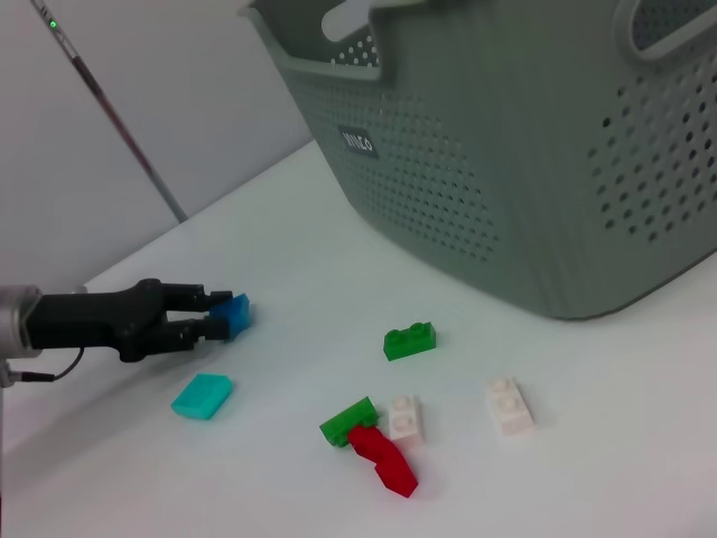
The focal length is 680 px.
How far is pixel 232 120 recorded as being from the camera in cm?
82.4

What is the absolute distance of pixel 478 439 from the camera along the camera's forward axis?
342 mm

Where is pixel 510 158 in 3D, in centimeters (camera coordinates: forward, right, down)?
(31.7, 6.7, -5.3)

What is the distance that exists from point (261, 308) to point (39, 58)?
398mm

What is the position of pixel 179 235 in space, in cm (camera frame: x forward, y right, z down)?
(78.8, -21.5, -4.1)

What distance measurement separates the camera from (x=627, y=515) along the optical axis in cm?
27.6

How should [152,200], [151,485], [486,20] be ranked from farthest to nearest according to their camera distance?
[152,200] > [151,485] > [486,20]

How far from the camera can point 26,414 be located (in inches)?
23.12

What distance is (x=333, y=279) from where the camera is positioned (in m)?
0.542

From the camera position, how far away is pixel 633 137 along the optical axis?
31.8 cm

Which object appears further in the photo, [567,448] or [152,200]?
[152,200]

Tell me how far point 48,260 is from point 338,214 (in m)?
0.378

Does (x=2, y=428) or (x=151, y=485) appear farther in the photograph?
(x=2, y=428)

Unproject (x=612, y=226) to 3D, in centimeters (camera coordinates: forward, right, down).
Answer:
(33.9, 12.2, -2.2)

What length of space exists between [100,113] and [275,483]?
0.541m

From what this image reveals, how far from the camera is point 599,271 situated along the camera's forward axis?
13.81 inches

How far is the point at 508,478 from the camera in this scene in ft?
1.037

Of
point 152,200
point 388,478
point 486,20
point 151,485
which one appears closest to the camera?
point 486,20

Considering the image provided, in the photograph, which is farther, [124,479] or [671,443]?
[124,479]

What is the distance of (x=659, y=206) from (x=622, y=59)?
0.273 feet

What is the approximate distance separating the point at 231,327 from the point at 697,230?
33.0 cm

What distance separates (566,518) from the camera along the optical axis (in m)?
0.287

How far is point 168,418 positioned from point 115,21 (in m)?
0.469
